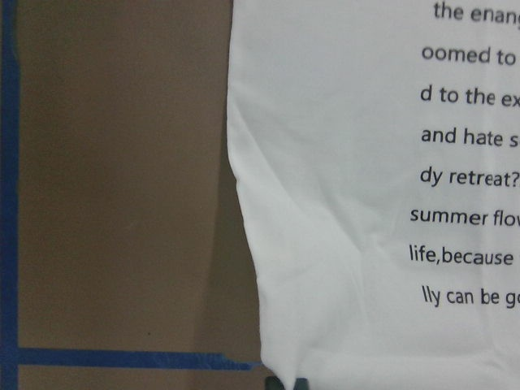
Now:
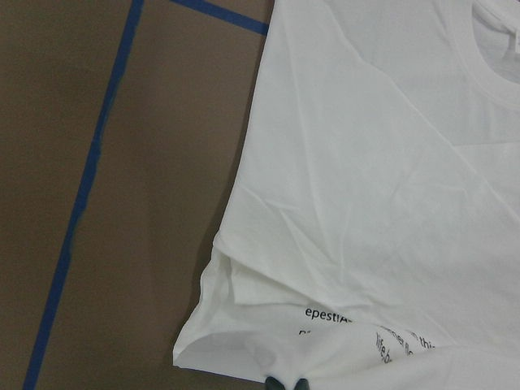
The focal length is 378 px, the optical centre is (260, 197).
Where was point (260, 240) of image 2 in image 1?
out of view
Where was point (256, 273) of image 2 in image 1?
out of view
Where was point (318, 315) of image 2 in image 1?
out of view
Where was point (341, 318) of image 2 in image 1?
out of view
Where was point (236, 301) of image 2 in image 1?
out of view
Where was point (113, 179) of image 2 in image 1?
out of view
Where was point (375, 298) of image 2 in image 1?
out of view
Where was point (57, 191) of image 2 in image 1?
out of view
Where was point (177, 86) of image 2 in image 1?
out of view
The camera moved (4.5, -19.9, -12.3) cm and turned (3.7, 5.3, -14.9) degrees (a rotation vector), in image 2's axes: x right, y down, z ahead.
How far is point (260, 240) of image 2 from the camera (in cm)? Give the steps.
Match in image 1: out of view, so can't triangulate
Depth by eye ≈ 32.1 cm
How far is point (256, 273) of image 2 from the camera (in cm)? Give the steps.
Match in image 1: out of view, so can't triangulate
Depth by eye ≈ 31.2 cm
